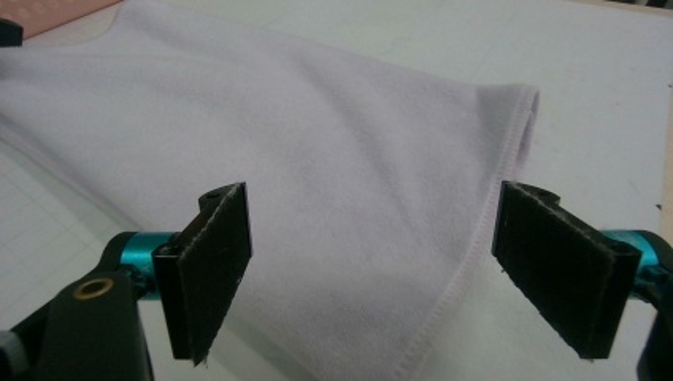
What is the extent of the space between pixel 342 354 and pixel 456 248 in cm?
7.2

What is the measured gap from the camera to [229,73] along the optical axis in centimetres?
27.0

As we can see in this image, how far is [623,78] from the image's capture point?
249 millimetres

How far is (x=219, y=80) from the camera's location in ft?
0.869

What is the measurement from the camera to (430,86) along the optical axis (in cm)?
24.6

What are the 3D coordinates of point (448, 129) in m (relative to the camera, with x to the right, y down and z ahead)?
(0.072, -0.040, 0.219)

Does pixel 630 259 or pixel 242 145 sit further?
pixel 242 145

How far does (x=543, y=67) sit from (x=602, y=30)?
0.089 metres

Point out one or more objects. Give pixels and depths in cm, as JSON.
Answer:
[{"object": "towel", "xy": [302, 159], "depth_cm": 21.0}]

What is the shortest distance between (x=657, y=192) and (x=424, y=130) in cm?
12.6

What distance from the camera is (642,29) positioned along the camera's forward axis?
29.5 cm

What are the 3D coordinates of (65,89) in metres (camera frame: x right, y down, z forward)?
(-0.213, -0.081, 0.270)

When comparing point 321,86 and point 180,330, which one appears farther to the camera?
point 321,86

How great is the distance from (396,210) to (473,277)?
0.049 m

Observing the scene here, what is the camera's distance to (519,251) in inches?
3.54

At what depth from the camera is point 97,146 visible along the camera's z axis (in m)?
0.228

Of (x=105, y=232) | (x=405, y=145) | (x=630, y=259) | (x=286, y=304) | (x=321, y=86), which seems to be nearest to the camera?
(x=630, y=259)

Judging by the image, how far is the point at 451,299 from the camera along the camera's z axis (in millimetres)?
148
